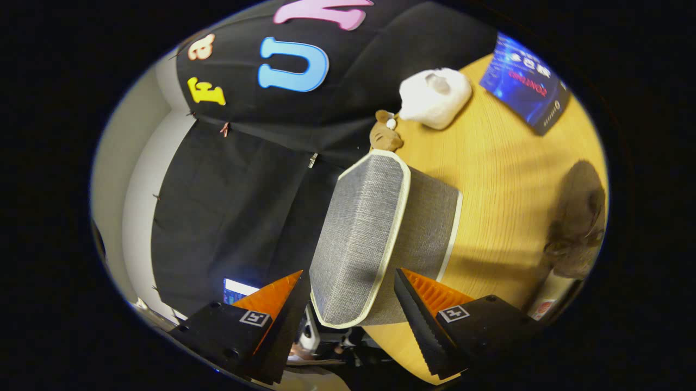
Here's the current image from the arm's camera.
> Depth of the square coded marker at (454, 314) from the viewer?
About 2.4 in.
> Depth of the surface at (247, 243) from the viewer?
About 34.7 in.
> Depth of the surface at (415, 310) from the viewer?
About 3.3 in.
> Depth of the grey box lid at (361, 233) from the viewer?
About 7.6 in.
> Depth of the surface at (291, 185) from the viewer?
About 40.0 in.
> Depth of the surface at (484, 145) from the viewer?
About 9.2 in.
